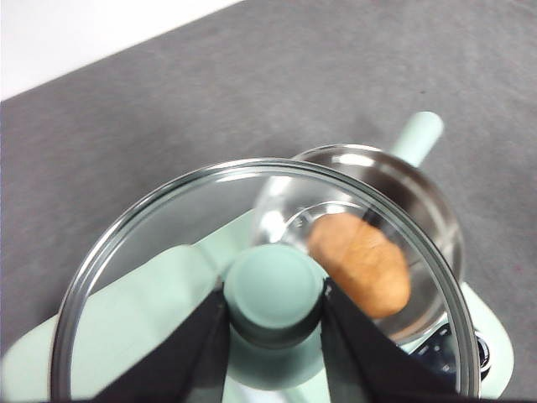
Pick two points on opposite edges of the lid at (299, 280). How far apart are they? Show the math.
Real span ≈ 15.3 cm
Opposite edges: (73, 280), (454, 280)
Span in pixels = 454 - 73 = 381 px
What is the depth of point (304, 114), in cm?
49.9
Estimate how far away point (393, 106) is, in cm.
51.6
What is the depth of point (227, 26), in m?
0.558
